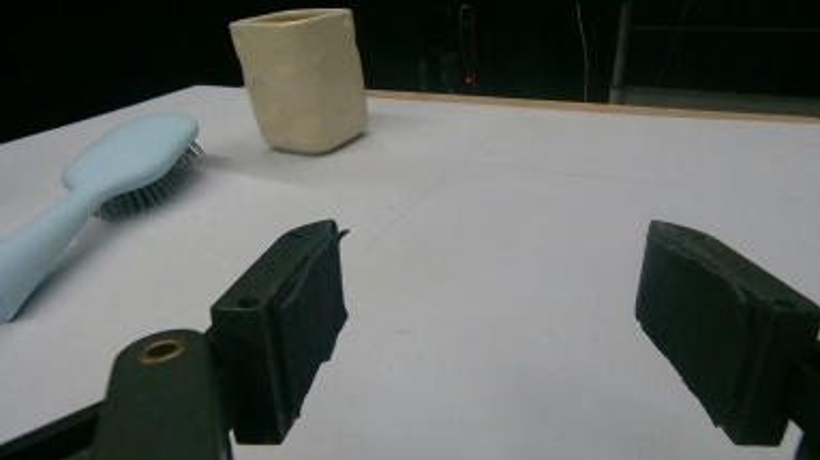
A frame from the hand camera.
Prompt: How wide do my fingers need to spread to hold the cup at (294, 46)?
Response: 9.4 cm

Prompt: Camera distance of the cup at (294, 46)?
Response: 35.2 cm

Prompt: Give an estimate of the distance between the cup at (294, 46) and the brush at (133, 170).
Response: 14.4 cm

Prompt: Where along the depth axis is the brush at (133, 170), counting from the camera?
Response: 31.2 cm

